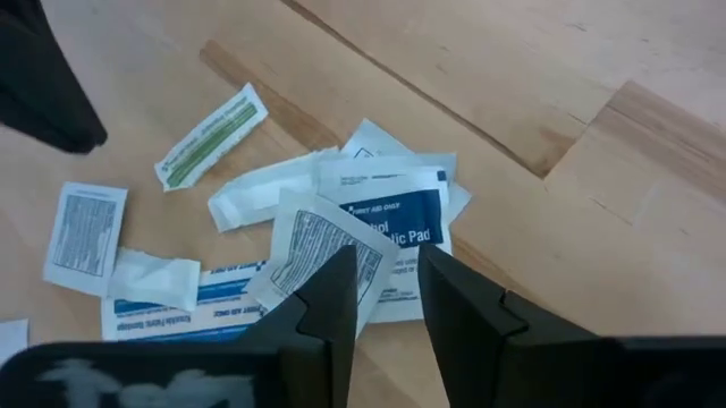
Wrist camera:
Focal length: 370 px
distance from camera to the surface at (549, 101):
12.8 centimeters
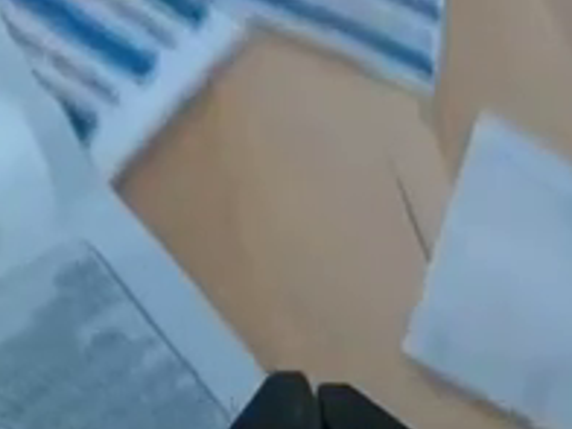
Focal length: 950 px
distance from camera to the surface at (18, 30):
15.2 centimeters
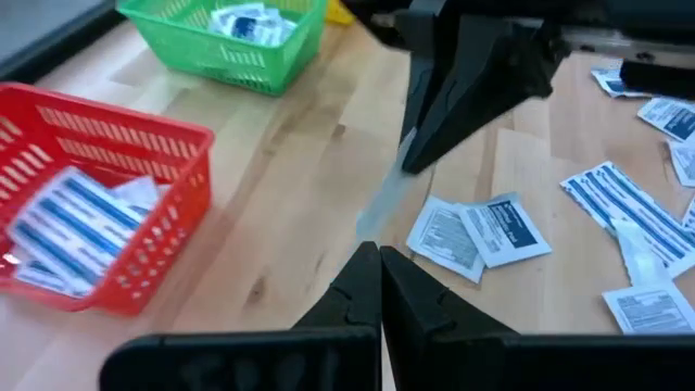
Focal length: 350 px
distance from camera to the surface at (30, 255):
20.6 centimeters
